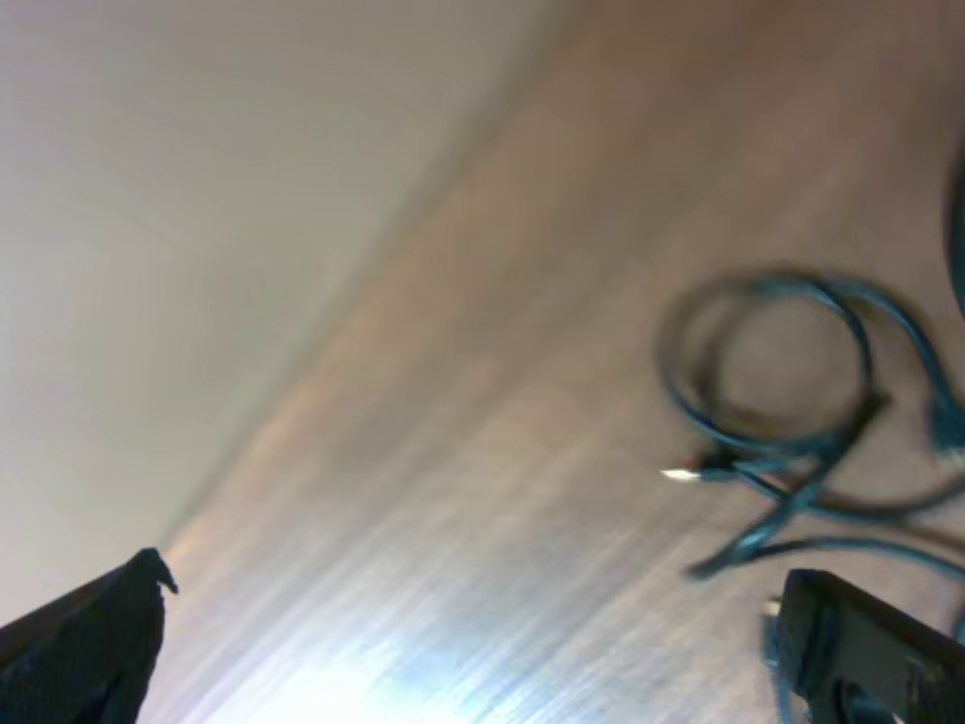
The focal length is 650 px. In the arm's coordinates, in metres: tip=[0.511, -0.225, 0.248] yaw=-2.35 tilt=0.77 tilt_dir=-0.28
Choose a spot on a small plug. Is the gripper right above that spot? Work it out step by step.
Small plug: pixel (953, 439)
Spot straight below the gripper: (700, 542)
Gap right in the image ~ 0.110 m
Gap up in the image ~ 0.045 m
Image right, in the arm's axes = (cos(yaw), sin(yaw)) = (cos(-2.35), sin(-2.35)) = (-0.703, -0.711)
Image up, in the arm's axes = (-sin(yaw), cos(yaw)) = (0.711, -0.703)
Move = gap right * image right + gap up * image up = 0.110 * (-0.703, -0.711) + 0.045 * (0.711, -0.703) = (-0.045, -0.110) m
Target = tip + move = (0.511, -0.225) + (-0.045, -0.110) = (0.466, -0.335) m
Length of the move = sqrt((-0.045)**2 + (-0.110)**2) = 0.119 m
Lined up (within 0.02 m)? 0.119 >= 0.02, so no
